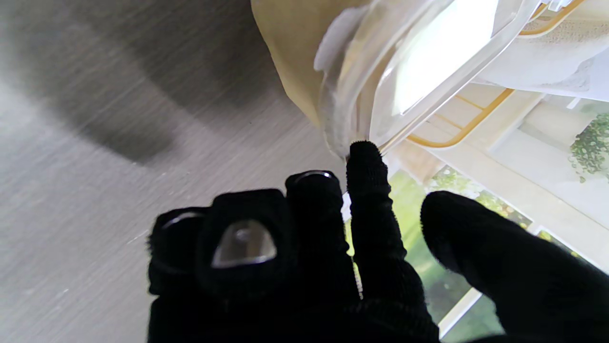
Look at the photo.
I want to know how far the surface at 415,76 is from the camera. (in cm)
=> roughly 12.5cm
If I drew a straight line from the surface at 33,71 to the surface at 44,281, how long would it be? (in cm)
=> roughly 10.8cm
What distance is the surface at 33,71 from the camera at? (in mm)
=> roughly 71mm
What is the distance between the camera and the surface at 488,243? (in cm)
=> roughly 6.7cm
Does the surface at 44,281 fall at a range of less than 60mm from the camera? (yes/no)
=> no
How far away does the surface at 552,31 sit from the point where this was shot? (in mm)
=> roughly 469mm
